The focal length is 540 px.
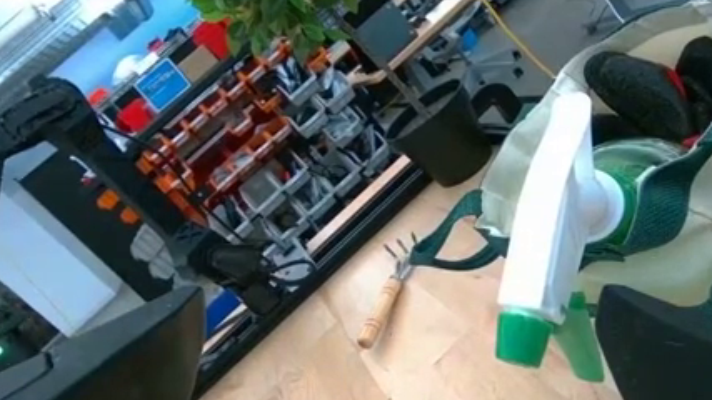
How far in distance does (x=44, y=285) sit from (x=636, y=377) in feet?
16.39

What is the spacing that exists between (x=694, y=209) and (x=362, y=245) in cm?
56.0

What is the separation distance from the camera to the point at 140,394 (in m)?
0.08

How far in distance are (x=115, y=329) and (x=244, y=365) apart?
0.67 meters

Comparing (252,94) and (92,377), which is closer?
(92,377)

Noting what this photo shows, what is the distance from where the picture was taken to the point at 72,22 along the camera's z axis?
406.2cm

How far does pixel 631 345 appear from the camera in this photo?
95mm

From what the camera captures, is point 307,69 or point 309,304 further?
point 307,69

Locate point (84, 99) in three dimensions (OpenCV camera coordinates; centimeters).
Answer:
(-32.2, -11.9, 63.3)

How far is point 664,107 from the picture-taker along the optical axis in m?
0.27

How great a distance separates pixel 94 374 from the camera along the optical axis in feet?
0.22

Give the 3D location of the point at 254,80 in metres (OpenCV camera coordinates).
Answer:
(-0.438, -0.510, 2.319)

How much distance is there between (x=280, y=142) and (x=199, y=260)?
1.74m

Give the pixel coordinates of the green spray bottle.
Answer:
(562, 245)

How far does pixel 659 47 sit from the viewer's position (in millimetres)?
301

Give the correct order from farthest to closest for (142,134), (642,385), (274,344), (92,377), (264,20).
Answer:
(142,134), (274,344), (264,20), (642,385), (92,377)

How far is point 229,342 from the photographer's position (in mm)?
745

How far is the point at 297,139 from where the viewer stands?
95.20 inches
